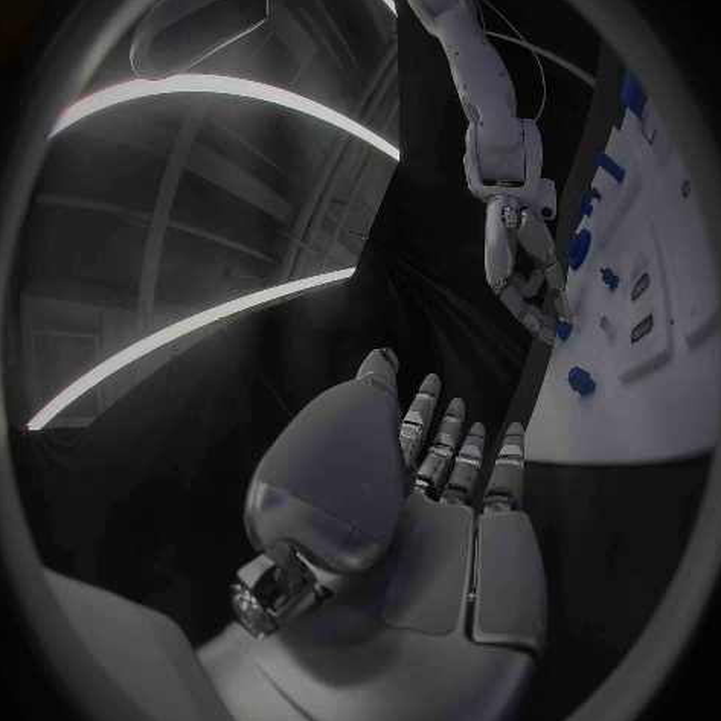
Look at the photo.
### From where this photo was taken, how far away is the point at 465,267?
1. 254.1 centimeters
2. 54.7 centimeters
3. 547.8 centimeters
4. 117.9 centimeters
4

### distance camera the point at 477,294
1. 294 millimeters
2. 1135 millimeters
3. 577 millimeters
2

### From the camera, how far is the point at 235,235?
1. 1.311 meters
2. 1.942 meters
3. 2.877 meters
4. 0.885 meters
2

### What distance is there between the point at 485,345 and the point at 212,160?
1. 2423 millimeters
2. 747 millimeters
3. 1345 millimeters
1

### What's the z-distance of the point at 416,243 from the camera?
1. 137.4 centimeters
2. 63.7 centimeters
1

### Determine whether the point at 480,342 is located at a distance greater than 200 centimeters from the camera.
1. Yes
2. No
2

